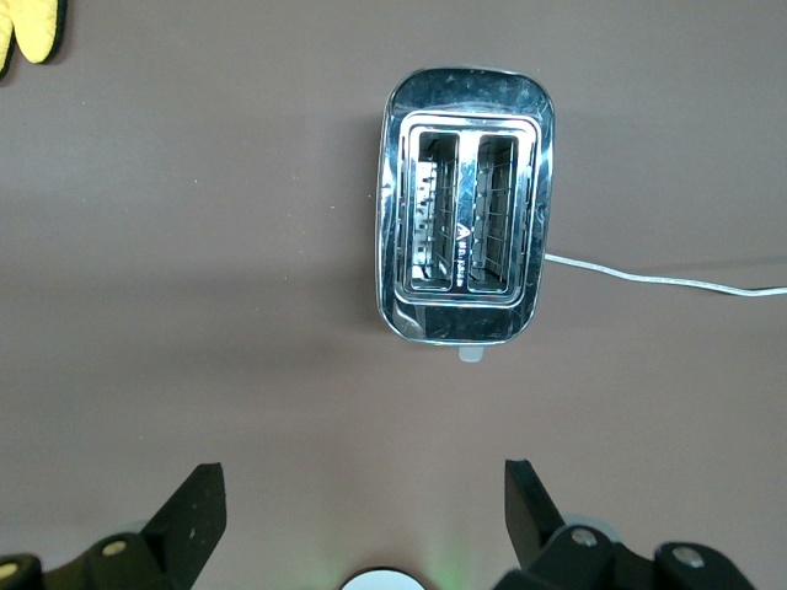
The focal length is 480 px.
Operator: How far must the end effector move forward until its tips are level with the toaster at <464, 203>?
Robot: 0.27 meters or so.
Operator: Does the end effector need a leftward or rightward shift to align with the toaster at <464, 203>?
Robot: The answer is right.
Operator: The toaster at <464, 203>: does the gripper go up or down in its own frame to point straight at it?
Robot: Go up.
